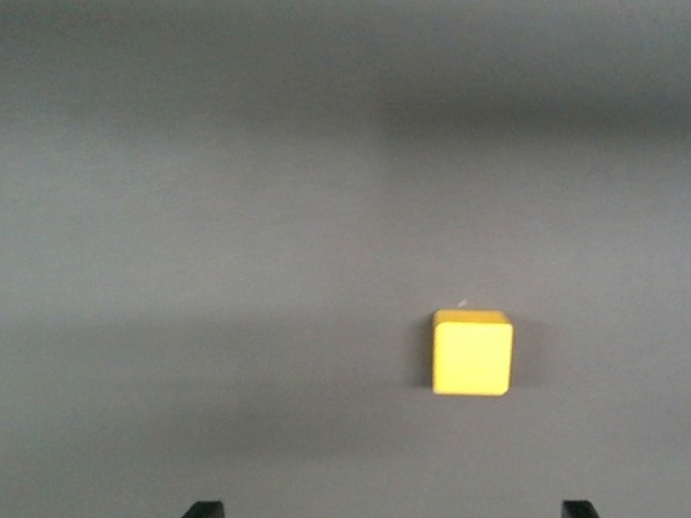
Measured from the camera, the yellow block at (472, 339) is 38.7 cm away.
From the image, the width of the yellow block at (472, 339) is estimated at 5.2 cm.
